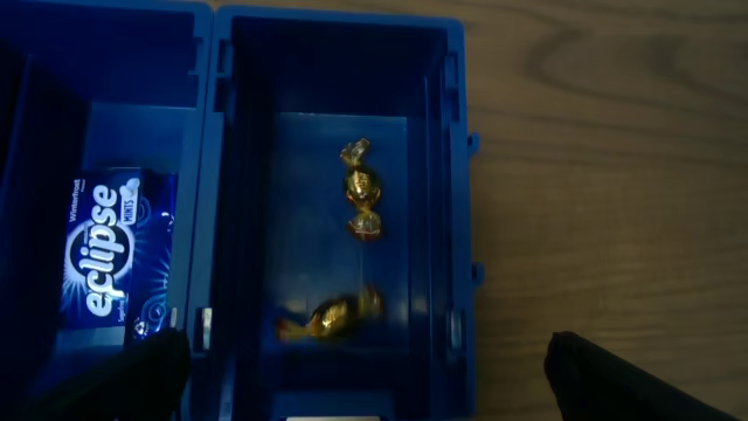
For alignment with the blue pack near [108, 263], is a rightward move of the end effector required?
No

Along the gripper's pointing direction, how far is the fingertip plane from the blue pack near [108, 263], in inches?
2.9

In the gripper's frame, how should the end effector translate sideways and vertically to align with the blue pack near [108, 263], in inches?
left by 5.0 / down by 1.3

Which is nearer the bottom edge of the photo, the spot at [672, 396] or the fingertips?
The spot at [672, 396]

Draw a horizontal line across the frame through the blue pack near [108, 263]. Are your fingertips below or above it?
Below

